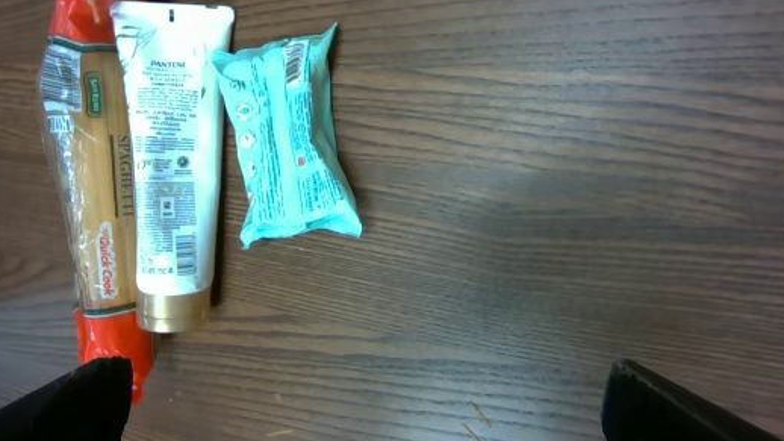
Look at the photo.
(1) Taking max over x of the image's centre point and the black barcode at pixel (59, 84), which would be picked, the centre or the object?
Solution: the centre
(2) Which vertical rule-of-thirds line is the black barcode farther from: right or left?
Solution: right
